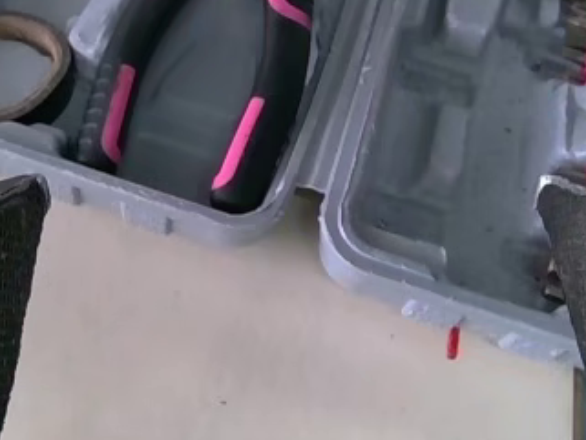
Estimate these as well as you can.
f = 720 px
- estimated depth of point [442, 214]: 207 mm
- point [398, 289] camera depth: 179 mm
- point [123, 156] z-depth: 197 mm
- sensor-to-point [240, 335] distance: 188 mm
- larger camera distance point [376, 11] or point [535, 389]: point [376, 11]
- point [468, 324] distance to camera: 184 mm
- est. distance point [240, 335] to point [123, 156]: 58 mm
